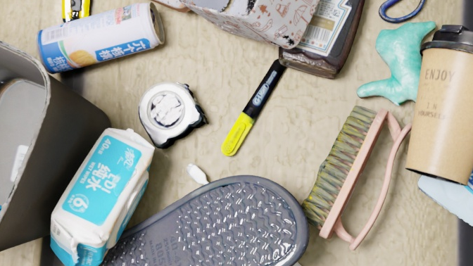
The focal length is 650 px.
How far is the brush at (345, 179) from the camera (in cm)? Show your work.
Opposite edges: (389, 111), (325, 238)
Actual size parallel to the image plane ≈ 14.5 cm
Size in the image = √((389 − 325)² + (238 − 111)²) = 142 px
Distance = focal length × actual size / size in the image = 650 × 14.5 / 142 = 66.4 cm
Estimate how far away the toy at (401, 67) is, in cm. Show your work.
Opposite edges: (420, 21), (397, 105)
Actual size parallel to the image plane ≈ 9.2 cm
Size in the image = √((420 − 397)² + (105 − 21)²) = 87 px
Distance = focal length × actual size / size in the image = 650 × 9.2 / 87 = 68.7 cm
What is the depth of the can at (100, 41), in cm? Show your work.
Opposite edges: (39, 54), (161, 21)
Actual size parallel to the image plane ≈ 14.2 cm
Size in the image = √((161 − 39)² + (54 − 21)²) = 126 px
Distance = focal length × actual size / size in the image = 650 × 14.2 / 126 = 73.3 cm
